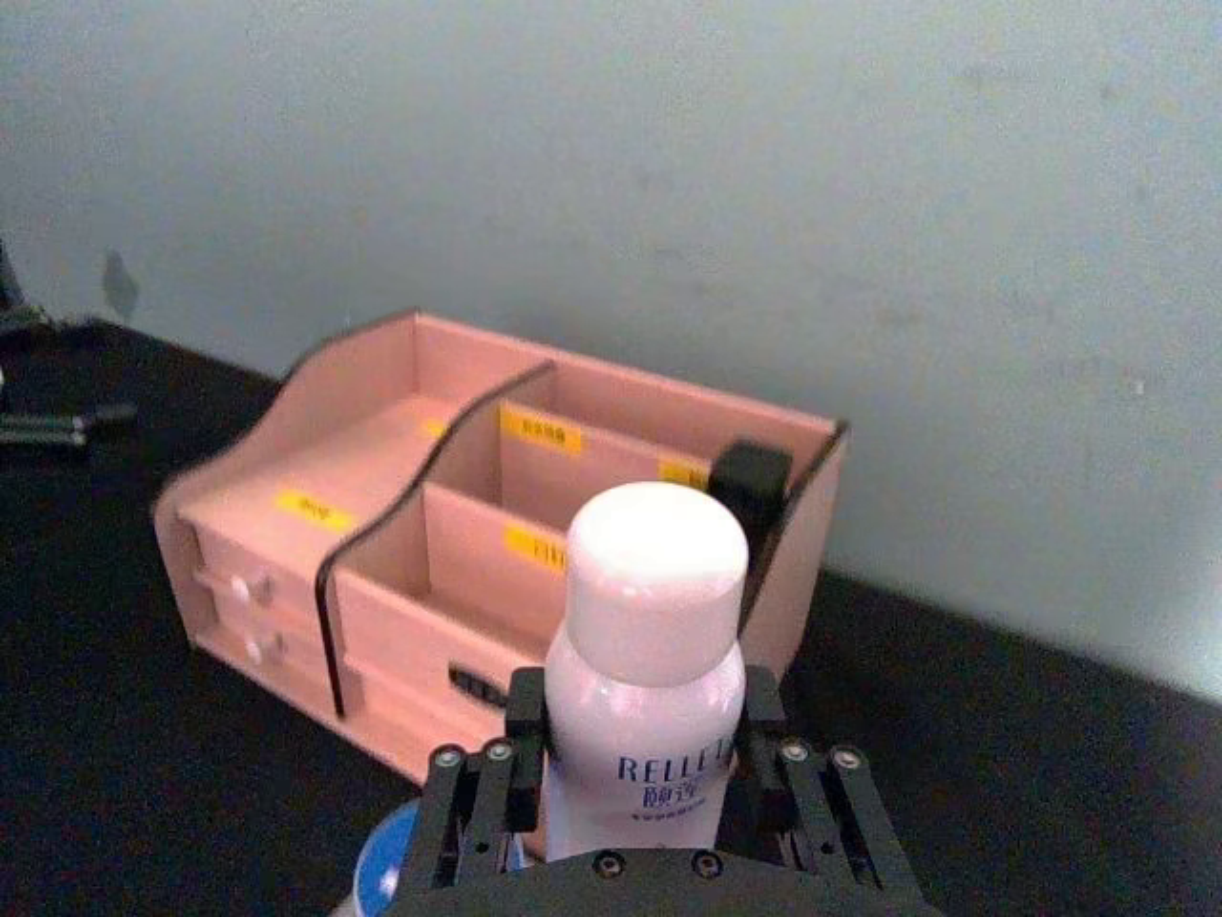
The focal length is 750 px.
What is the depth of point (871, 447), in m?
0.453
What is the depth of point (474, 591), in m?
0.361
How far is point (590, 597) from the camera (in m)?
0.135
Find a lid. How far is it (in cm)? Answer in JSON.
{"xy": [655, 549], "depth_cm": 13.2}
